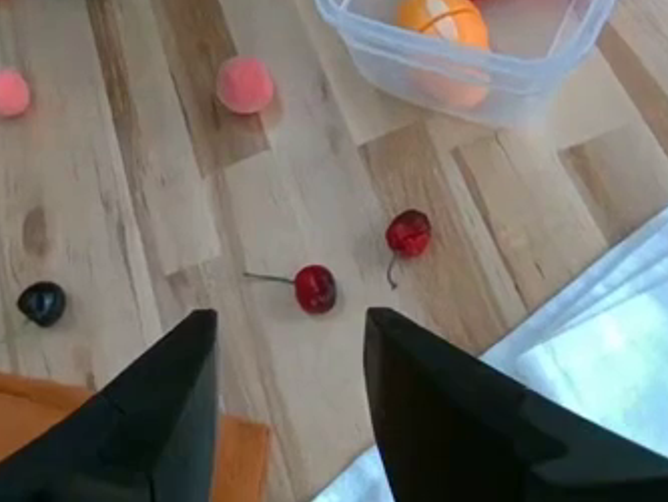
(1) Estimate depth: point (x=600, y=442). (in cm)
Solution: 6.8 cm
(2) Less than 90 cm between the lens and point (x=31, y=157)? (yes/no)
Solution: Yes
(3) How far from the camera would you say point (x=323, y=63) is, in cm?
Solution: 37.9 cm
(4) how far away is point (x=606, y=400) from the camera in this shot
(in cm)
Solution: 30.6 cm
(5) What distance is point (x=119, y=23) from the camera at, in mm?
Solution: 412 mm
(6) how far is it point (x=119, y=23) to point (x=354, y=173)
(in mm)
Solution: 195 mm
